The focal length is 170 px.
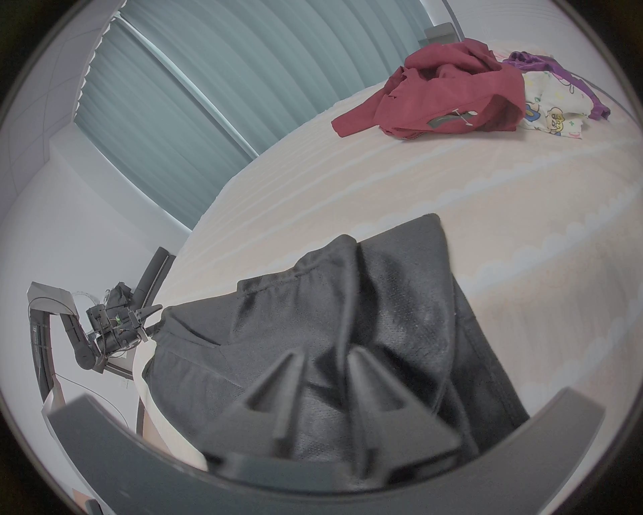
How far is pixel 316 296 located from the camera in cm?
14.9

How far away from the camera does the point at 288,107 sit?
107.7 cm

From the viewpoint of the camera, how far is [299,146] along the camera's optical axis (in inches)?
21.17

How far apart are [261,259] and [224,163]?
5.838 ft

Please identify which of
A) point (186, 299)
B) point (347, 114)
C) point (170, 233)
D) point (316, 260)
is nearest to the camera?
point (316, 260)

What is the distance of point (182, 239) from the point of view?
2016 mm

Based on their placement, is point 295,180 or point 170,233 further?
point 170,233

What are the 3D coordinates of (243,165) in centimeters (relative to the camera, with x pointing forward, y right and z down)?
(147.8, -75.2, -88.8)

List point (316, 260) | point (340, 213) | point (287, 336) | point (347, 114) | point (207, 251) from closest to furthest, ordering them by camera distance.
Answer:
point (287, 336) → point (316, 260) → point (340, 213) → point (347, 114) → point (207, 251)

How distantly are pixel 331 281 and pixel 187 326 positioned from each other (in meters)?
0.320

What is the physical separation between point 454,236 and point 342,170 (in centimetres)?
20.0

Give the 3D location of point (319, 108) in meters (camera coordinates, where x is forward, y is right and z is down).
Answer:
(1.071, -0.011, -1.130)

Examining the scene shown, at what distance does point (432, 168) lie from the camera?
0.505 feet

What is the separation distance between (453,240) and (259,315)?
0.193 meters

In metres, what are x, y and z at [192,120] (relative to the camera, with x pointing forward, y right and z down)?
(1.114, -1.207, -1.281)

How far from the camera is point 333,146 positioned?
343 mm

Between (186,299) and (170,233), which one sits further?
(170,233)

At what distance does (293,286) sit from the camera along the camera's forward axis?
17.3 cm

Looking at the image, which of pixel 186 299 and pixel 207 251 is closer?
pixel 186 299

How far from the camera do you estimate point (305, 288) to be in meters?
0.162

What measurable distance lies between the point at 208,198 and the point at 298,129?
1.542 meters

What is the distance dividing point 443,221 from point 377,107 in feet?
0.964

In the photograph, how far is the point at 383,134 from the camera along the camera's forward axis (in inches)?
10.04
